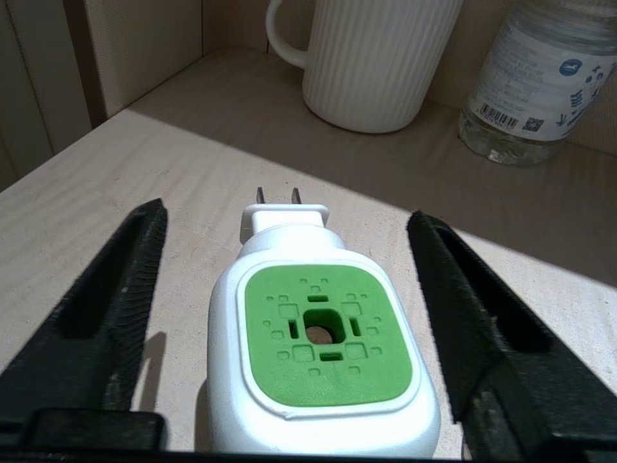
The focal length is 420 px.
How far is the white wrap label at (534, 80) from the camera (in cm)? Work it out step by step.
Actual size: about 6.5 cm
Edges: (487, 59), (588, 104)
Apparent size = sqrt((588 - 487)^2 + (104 - 59)^2) = 111 px
Depth = focal length * actual size / apparent size = 420 * 6.5 / 111 = 24.6 cm
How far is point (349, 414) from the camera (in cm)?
7.8
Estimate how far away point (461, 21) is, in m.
0.302
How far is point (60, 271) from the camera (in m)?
0.195
